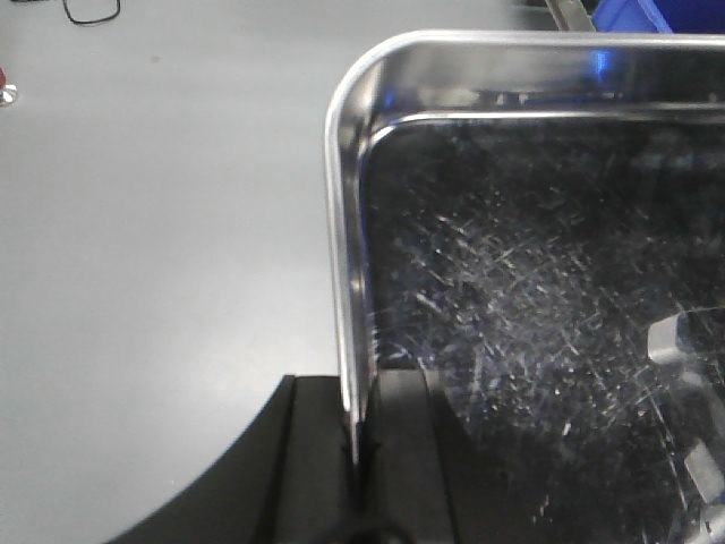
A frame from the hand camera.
- Depth reading at the silver tray at (511,285)? Give it in cm. Use a full sentence.
- Along the camera's viewing axis, the silver tray at (511,285) is 15.5 centimeters out.
- camera to the point at (497,297) longer than camera to the point at (114,308)? Write 1 for yes and 0 for no.
- 0
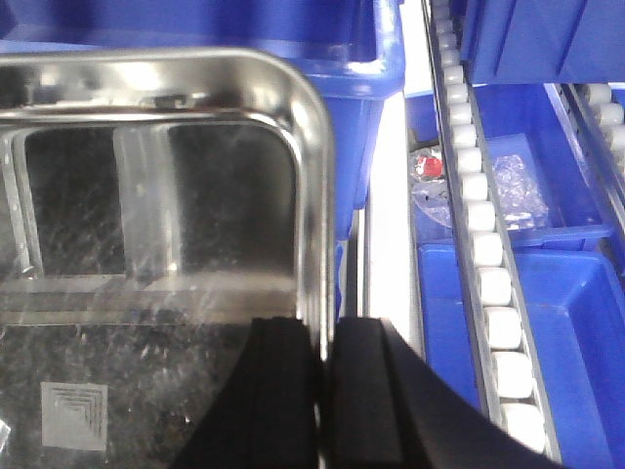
- Depth reading at the point at (170,29)? Give it in cm. Use a full sentence.
- Along the camera's viewing axis, the point at (170,29) is 63.0 centimeters out.
- camera to the point at (584,287) longer than camera to the tray at (146,195)? Write 1 for yes and 0 for no.
- 1
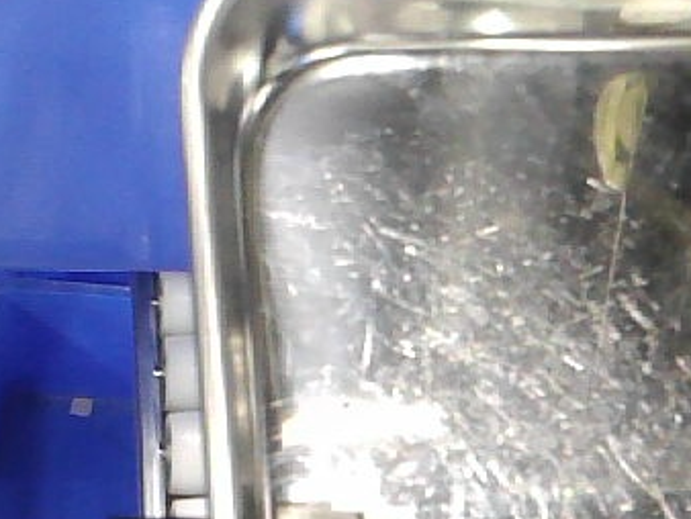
- Depth reading at the tray at (577,456)? Give it in cm. Use a full sentence.
- Along the camera's viewing axis, the tray at (577,456) is 15.6 centimeters out.
- camera to the point at (21,84) longer than camera to the point at (479,423)? Write 1 for yes and 0 for no.
- 1
